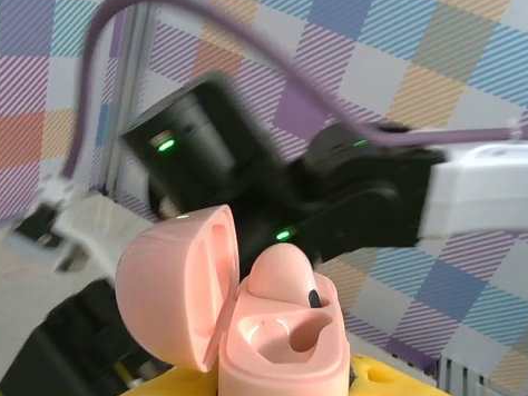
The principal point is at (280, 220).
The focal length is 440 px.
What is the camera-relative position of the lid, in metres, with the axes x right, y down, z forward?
-0.016, 0.008, 0.068
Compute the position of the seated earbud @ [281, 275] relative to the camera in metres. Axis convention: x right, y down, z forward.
0.000, 0.010, 0.083
